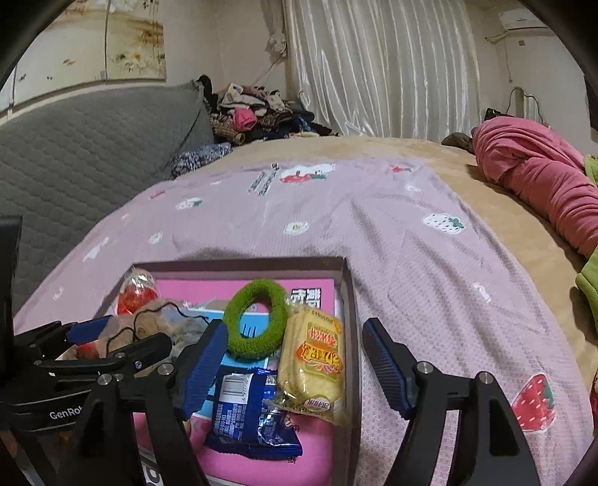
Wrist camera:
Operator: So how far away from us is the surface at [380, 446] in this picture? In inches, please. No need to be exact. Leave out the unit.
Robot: 4
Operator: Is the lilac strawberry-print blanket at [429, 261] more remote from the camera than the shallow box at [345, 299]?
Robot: yes
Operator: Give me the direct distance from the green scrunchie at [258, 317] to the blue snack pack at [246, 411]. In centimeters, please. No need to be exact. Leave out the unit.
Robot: 11
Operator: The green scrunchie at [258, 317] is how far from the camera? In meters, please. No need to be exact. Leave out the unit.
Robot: 0.22
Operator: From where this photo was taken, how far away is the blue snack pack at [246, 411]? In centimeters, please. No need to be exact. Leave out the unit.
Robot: 13
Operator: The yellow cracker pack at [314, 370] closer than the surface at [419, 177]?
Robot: yes
